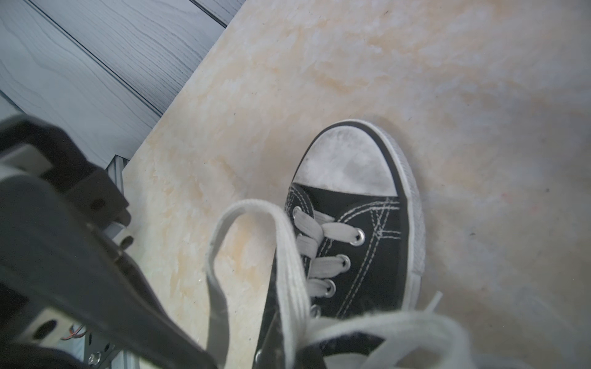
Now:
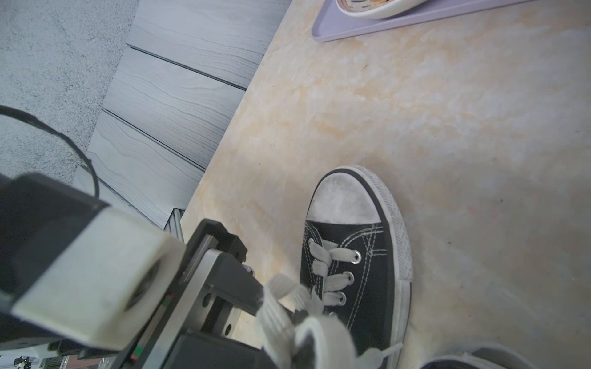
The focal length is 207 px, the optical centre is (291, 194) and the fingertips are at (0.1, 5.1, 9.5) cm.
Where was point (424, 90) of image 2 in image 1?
[459, 48]
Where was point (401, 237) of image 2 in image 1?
[419, 219]
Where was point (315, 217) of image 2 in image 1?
[306, 180]
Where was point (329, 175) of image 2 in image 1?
[333, 128]
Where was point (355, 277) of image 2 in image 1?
[352, 263]
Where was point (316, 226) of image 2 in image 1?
[307, 192]
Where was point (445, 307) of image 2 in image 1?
[459, 312]
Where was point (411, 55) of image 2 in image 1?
[448, 5]
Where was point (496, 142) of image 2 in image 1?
[548, 119]
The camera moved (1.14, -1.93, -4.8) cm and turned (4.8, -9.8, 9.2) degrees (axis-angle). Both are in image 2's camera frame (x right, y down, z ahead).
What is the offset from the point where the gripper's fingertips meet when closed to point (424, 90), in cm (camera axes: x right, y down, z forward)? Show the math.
In image 1: (459, 48)
Lens distortion: small
With the camera's turn undone = (459, 48) rotated by (-4.8, 9.8, -9.2) degrees = (485, 23)
Disparity in y = 23 − 90 = -67 px
Pixels from centre = 23 − 194 = -171 px
Depth = (focal length × move down − pixels from centre × move ahead) ÷ disparity = (207 × (-1.93) − (-171) × (-4.8)) ÷ (-67) = (-399.51 − 820.8) ÷ (-67) = -1220.31 ÷ (-67) = 18.2 cm
Right of the camera ≈ 11.7 cm
Down from the camera ≈ -8.6 cm
Offset = (right, down, depth) − fingertips = (11.7, -8.6, 18.2) − (0.1, 5.1, 9.5) = (11.6, -13.7, 8.7) cm
Between the fingers? no
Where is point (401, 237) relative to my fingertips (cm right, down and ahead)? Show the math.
In image 1: (419, 219)
Lens distortion: small
With the camera's turn undone = (419, 219) rotated by (-4.8, 9.8, -9.2) degrees = (480, 214)
Disparity in x = 480 − 401 = 79 px
Pixels from centre = 480 − 291 = 189 px
Depth = (focal length × move right − pixels from centre × move ahead) ÷ disparity = (207 × 1.14 − 189 × (-4.8)) ÷ 79 = (235.98 − (-907.2)) ÷ 79 = 1143.18 ÷ 79 = 14.5 cm
Right of the camera ≈ 7.7 cm
Down from the camera ≈ 2.8 cm
Offset = (right, down, depth) − fingertips = (7.7, 2.8, 14.5) − (0.1, 5.1, 9.5) = (7.6, -2.3, 5.0) cm
Between the fingers? no
